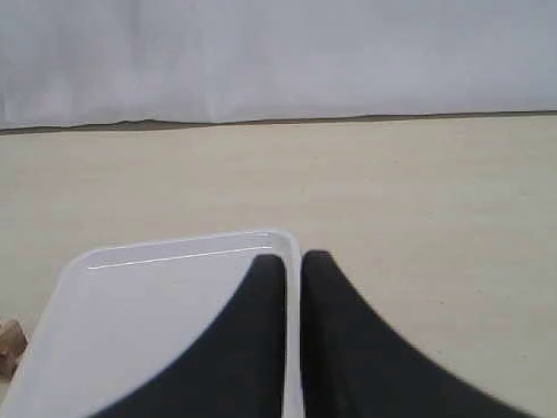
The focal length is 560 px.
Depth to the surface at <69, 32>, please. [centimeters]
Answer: 64 centimeters
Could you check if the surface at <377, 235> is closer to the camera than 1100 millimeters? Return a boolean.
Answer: true
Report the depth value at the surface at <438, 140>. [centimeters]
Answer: 61 centimeters
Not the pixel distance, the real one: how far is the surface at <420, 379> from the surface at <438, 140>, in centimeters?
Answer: 57 centimeters
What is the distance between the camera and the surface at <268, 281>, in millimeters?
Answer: 101 millimeters
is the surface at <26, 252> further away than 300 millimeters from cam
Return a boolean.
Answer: true
